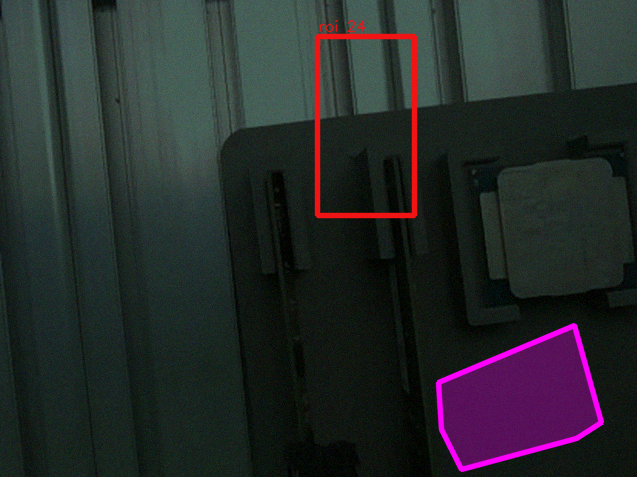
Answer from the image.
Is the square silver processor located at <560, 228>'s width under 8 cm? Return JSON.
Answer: {"answer": true}
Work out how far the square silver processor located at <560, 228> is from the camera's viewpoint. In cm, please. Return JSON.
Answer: {"answer_cm": 19.6}
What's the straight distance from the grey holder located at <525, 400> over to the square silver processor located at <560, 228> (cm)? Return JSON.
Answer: {"answer_cm": 6.1}
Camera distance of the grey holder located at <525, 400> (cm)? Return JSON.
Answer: {"answer_cm": 20.8}
